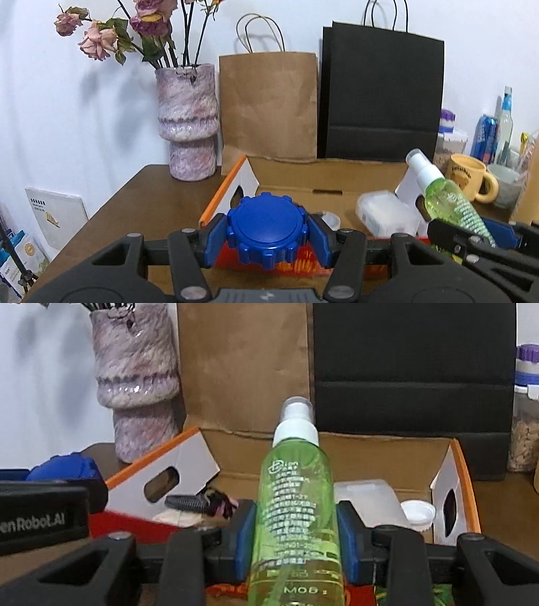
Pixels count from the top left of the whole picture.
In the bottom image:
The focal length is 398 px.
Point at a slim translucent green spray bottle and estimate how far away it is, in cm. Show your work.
Location: (296, 522)
Endpoints: (256, 508), (335, 508)
Span in the image = 335 - 256 = 79 px
True span ≈ 2.6 cm
Distance = focal length * true span / span in the image = 398 * 2.6 / 79 = 13.1 cm
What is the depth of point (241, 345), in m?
0.545
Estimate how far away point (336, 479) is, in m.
0.484
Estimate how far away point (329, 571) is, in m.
0.104
